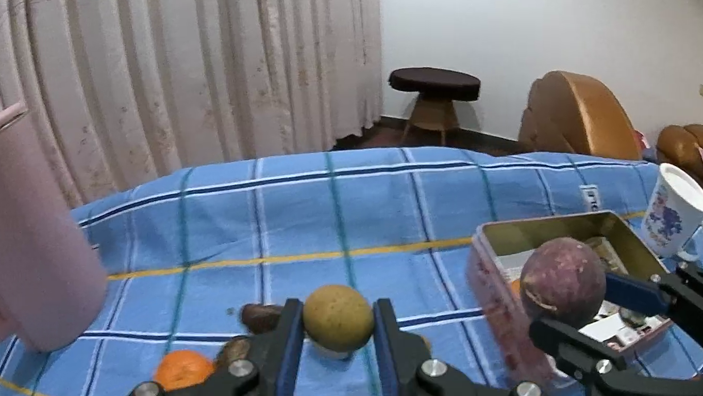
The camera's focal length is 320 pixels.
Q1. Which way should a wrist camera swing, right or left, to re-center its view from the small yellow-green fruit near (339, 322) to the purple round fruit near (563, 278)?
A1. Right.

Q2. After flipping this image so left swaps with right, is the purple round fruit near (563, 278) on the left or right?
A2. Left.

